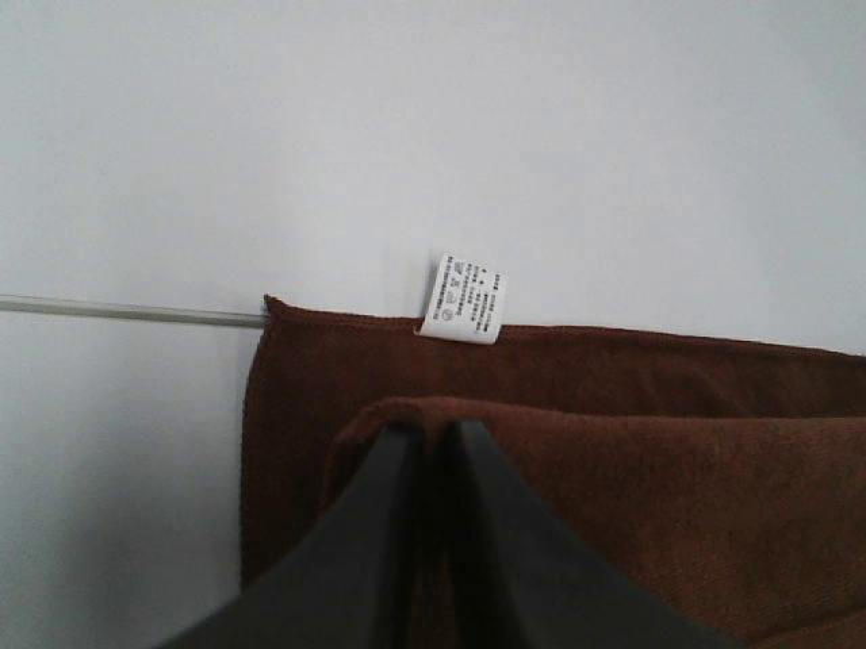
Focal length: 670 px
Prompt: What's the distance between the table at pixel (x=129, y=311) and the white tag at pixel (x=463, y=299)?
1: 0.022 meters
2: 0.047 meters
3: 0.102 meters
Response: 3

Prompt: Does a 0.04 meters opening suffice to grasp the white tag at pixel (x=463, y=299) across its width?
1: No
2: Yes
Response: 2

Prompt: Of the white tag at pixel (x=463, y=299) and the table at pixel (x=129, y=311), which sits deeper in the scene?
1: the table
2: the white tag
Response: 2

